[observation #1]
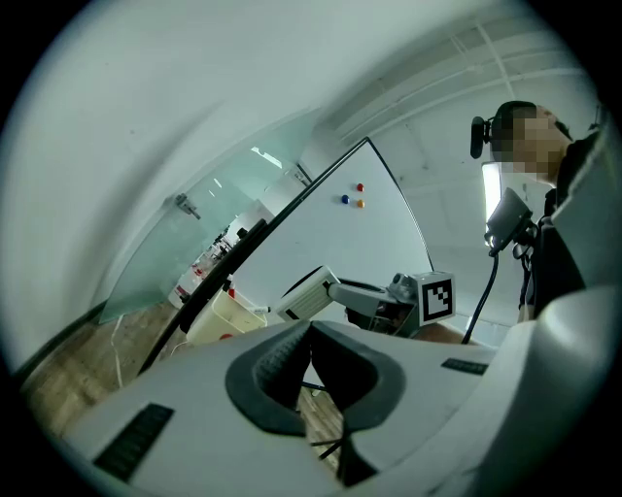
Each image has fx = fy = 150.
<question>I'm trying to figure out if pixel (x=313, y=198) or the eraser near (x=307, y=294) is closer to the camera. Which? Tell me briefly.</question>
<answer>The eraser near (x=307, y=294), it seems.</answer>
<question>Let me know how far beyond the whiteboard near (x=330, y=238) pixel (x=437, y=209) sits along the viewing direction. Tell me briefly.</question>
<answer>Just about 174.6 cm.</answer>
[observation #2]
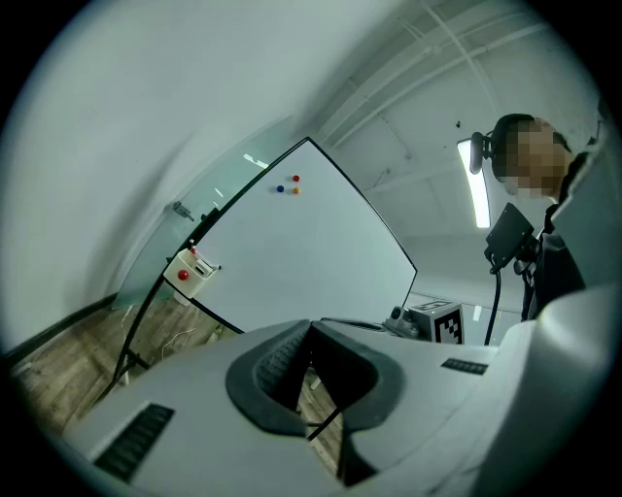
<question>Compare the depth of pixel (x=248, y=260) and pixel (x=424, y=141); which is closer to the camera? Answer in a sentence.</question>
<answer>Pixel (x=248, y=260) is closer to the camera.</answer>
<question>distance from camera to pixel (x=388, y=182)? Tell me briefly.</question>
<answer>Estimated at 241.1 cm.</answer>
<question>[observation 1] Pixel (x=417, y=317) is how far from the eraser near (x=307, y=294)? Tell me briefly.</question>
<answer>Around 15.9 cm.</answer>
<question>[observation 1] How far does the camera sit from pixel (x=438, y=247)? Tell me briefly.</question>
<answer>Estimated at 278.0 cm.</answer>
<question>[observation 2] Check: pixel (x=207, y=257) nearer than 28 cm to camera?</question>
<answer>no</answer>
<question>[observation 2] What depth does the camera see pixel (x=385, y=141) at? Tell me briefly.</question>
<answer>Roughly 189.4 cm.</answer>
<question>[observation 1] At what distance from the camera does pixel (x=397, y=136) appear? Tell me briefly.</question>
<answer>Close to 171.0 cm.</answer>
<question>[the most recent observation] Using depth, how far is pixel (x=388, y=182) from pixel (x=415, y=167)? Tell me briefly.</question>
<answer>Close to 56.8 cm.</answer>
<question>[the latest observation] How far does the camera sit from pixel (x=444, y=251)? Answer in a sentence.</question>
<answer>It's roughly 251.9 cm from the lens.</answer>
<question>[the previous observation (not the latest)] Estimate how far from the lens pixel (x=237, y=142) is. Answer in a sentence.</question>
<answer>I'd estimate 74.0 cm.</answer>
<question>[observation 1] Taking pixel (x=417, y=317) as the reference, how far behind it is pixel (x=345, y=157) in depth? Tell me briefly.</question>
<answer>29.7 cm farther.</answer>
